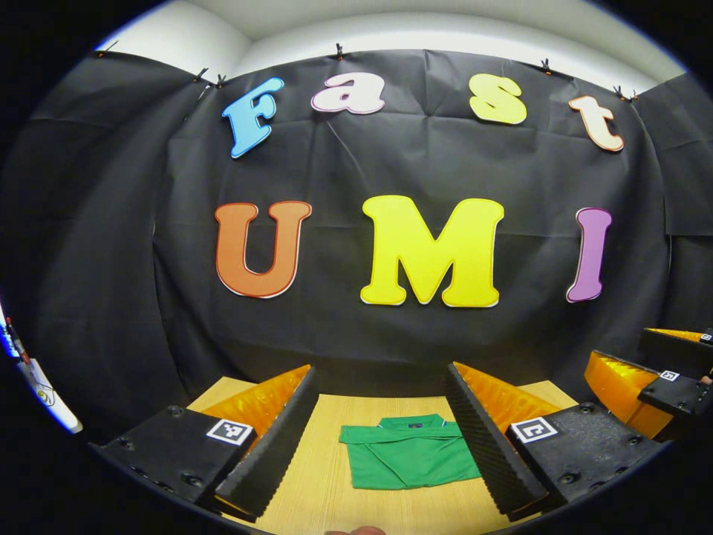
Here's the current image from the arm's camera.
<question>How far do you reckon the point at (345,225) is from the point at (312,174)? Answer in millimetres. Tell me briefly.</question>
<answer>Measured point to point, the point at (345,225) and the point at (312,174) are 203 millimetres apart.</answer>
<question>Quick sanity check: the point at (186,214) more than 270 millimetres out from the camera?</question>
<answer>yes</answer>
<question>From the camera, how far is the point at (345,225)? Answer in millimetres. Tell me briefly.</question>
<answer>Seen from the camera, the point at (345,225) lies at a depth of 614 millimetres.</answer>
